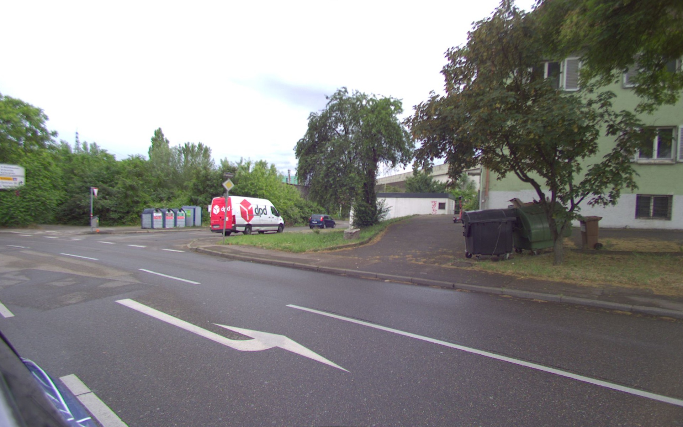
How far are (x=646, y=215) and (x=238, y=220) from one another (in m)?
20.6

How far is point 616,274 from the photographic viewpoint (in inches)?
311

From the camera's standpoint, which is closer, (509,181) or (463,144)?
(463,144)

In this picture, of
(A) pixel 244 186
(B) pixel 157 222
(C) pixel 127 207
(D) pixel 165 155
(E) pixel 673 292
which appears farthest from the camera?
(D) pixel 165 155

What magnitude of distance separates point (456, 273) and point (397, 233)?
6856 mm

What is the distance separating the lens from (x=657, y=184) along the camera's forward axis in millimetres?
13611

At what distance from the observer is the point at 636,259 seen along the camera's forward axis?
8790 millimetres

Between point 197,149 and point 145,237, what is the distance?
21.7 metres

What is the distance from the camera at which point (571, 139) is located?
8.38 m

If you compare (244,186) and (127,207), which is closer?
(127,207)

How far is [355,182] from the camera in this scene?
15.9 metres

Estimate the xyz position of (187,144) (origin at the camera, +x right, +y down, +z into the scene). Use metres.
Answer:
(-17.54, -7.78, 41.92)

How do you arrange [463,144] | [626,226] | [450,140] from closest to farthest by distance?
[450,140] → [463,144] → [626,226]

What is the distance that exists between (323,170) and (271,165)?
5364 cm

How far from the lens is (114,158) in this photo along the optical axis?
44.4 meters

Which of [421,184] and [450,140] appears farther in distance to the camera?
[421,184]

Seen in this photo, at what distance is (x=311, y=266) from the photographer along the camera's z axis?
1037 cm

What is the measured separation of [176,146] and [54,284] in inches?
1583

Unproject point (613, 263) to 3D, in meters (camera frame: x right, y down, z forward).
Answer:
(6.84, 1.24, 8.78)

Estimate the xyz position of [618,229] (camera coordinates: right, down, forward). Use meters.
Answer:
(11.15, 0.66, 13.99)

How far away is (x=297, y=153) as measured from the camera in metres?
18.6

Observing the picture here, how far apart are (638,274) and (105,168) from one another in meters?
45.4

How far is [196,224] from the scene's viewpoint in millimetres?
32717
